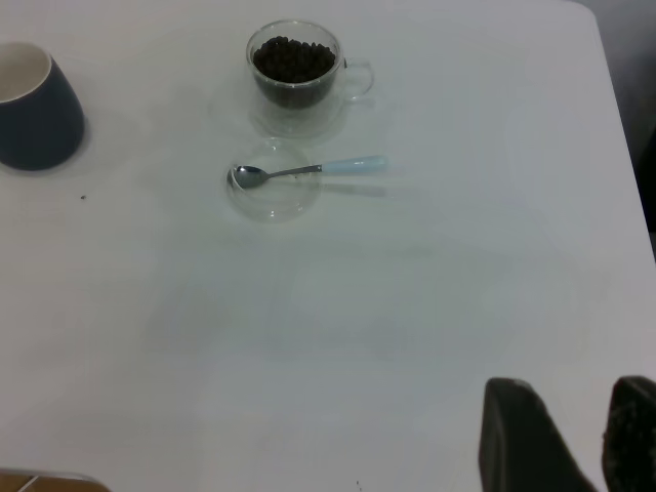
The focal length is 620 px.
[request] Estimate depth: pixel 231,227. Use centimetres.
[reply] 55.7 cm
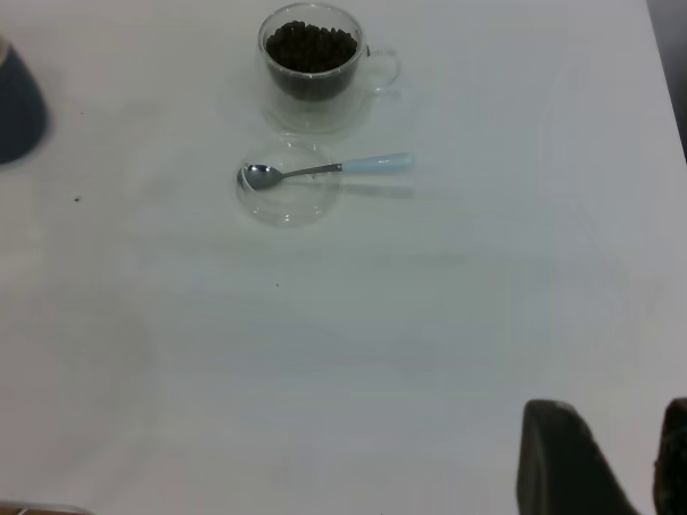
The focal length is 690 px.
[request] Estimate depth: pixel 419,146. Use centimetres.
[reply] 60.9 cm
